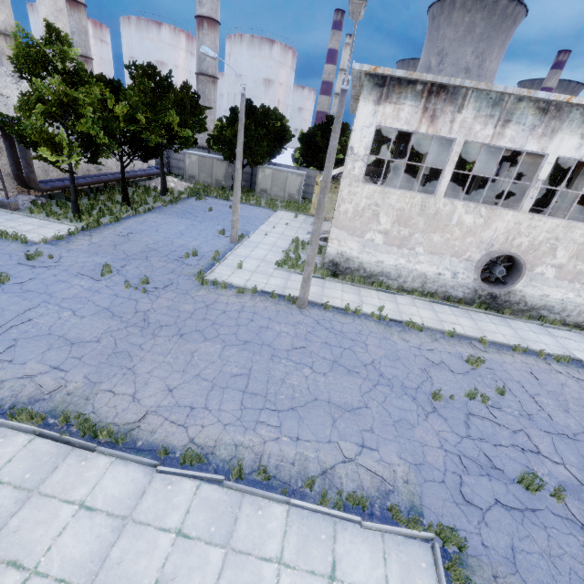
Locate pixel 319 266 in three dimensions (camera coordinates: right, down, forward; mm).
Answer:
(1762, -1589, 18484)

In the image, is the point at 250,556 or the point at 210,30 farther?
the point at 210,30

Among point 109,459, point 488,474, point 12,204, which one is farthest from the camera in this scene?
point 12,204

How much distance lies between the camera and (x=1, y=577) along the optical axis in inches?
186

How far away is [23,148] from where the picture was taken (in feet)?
61.8

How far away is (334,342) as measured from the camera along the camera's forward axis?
460 inches

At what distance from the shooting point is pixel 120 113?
736 inches

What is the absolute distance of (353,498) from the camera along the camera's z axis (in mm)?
6453

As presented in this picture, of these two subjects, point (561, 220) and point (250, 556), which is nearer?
point (250, 556)

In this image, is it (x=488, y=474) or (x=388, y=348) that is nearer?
(x=488, y=474)

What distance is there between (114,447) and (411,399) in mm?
8548

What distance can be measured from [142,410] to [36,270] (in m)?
10.0

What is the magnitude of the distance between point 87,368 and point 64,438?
245 cm

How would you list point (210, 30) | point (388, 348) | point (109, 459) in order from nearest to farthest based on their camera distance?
point (109, 459)
point (388, 348)
point (210, 30)

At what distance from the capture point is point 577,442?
908cm

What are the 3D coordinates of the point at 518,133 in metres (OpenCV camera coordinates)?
(10.08, -7.04, 12.98)

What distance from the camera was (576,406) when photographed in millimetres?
10539

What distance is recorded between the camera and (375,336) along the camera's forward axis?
494 inches

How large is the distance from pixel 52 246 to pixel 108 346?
9539 millimetres

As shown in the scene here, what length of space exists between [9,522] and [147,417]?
2.81 m

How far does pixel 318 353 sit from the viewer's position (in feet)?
35.9

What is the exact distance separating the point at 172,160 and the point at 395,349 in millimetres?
38967

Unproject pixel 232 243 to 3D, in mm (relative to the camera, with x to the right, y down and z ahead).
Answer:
(-4030, -3292, 19688)
